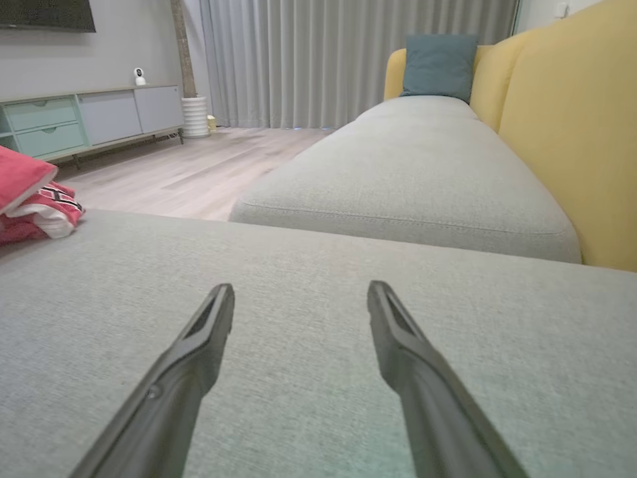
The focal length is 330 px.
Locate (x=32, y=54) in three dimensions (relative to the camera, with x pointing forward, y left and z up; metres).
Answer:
(2.025, 1.834, 1.197)

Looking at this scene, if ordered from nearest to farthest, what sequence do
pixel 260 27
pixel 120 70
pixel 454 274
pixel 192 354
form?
pixel 192 354 → pixel 454 274 → pixel 120 70 → pixel 260 27

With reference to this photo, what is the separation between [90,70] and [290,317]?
3.10 metres

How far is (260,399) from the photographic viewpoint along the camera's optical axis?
153mm

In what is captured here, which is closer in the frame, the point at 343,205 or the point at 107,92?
the point at 343,205

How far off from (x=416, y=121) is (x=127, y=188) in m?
1.55

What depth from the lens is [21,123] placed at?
1.74 metres

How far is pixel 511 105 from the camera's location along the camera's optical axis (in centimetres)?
115.8

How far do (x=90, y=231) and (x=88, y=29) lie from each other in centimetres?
280.2

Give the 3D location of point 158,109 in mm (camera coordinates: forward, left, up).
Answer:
(2713, 1316, 1065)

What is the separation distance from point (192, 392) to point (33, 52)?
294.3 centimetres

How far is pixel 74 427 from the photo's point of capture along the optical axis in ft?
0.46

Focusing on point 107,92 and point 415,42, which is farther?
point 415,42

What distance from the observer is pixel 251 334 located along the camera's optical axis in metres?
0.20

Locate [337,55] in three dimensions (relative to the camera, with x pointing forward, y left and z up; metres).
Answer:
(3.427, -0.180, 1.814)

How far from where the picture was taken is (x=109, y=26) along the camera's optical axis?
8.335ft

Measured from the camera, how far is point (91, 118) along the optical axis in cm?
214.3

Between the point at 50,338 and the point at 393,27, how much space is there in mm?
3725

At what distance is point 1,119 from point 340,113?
284.2 cm

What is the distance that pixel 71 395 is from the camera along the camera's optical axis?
0.508 ft

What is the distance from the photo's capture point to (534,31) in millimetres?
1304

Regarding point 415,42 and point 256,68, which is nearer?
point 415,42

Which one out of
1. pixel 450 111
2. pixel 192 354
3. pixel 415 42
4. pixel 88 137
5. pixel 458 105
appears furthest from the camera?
pixel 415 42
